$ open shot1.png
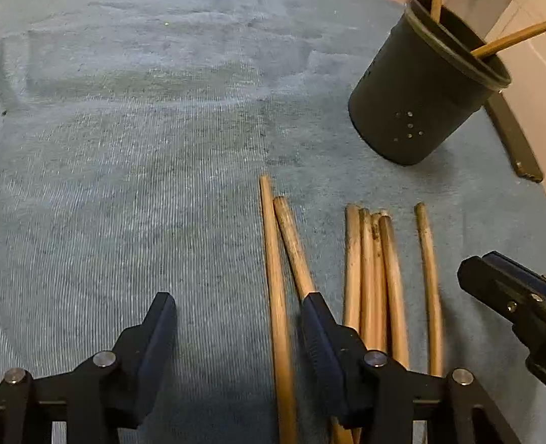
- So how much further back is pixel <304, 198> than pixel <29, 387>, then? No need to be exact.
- ~12 cm.
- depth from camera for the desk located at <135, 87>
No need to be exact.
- ~17 cm.
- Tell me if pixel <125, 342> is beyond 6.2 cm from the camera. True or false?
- True.
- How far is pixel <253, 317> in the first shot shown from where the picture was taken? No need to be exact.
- ~14 cm.
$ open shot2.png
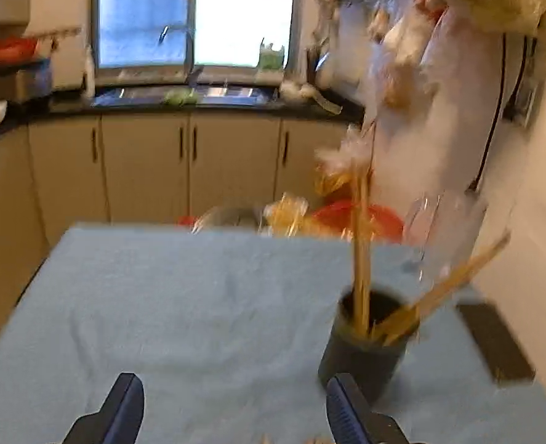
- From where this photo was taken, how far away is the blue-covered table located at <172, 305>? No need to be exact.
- ~45 cm.
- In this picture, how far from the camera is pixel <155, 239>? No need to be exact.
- ~59 cm.
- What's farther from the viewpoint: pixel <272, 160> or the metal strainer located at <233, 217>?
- Pixel <272, 160>.
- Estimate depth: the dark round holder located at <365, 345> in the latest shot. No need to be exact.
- ~31 cm.
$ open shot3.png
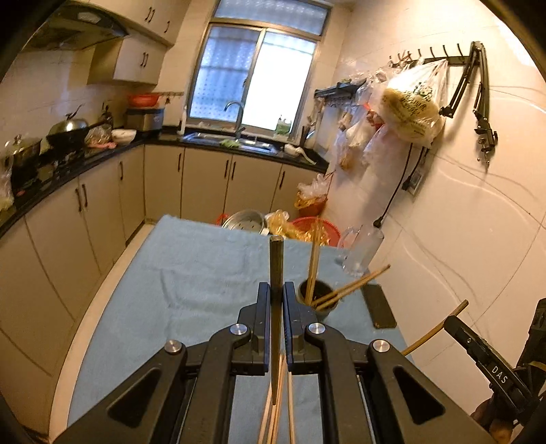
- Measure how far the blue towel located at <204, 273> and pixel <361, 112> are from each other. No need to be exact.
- ~101 cm.
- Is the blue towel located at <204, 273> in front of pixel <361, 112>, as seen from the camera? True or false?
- True.
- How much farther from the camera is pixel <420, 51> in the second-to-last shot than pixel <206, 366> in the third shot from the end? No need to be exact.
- 79 cm.
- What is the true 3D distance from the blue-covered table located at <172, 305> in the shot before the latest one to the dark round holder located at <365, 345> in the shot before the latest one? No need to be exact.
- ~25 cm.
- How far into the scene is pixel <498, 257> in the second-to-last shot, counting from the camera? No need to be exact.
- ~69 cm.
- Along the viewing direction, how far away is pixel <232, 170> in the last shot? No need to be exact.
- ~147 cm.
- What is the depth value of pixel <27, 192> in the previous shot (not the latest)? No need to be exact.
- ~141 cm.
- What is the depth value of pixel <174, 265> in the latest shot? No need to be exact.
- ~47 cm.
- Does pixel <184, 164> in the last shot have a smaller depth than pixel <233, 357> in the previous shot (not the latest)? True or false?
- False.
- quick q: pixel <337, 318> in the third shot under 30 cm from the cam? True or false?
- False.
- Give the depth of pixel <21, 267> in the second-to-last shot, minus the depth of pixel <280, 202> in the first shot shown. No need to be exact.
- 121 cm.
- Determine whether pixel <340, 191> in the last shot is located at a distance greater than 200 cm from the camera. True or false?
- False.
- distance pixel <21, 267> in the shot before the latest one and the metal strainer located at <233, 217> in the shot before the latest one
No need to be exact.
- ~105 cm.
